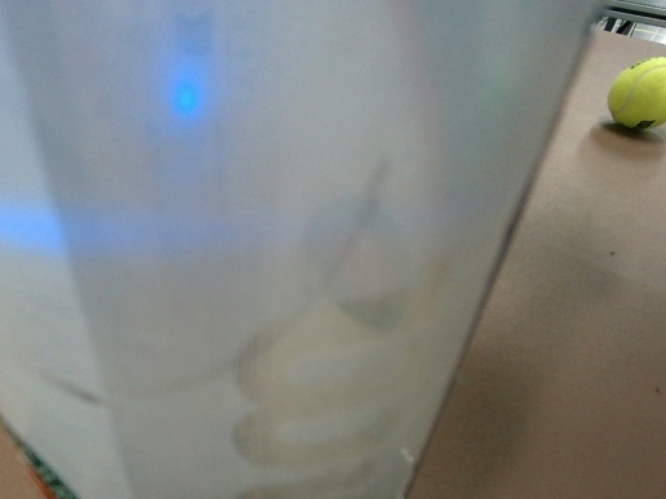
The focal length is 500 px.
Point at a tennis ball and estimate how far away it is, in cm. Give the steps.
Location: (644, 90)
Edge pixels: (642, 61), (642, 128)
Apparent size = 128 − 61 = 67 px
Real size ≈ 6.5 cm
Depth = focal length × real size / apparent size = 500 × 6.5 / 67 = 48.5 cm
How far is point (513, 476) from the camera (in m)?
0.208
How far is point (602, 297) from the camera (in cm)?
30.6
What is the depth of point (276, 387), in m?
0.073
